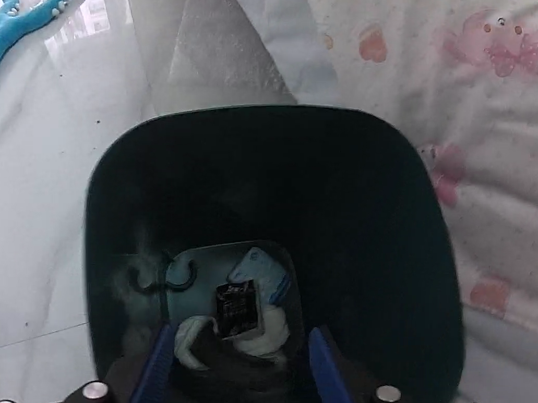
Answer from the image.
Q: width of the black packet in millimeters? Return JSON.
A: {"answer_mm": 54}
Q: Is it the dark teal trash bin or the pale blue wrapper that's farther from the camera? Return JSON.
A: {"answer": "pale blue wrapper"}
Q: Who is nearer to the camera, the pink-patterned quilt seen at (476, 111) or the black packet? Return JSON.
A: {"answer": "pink-patterned quilt"}
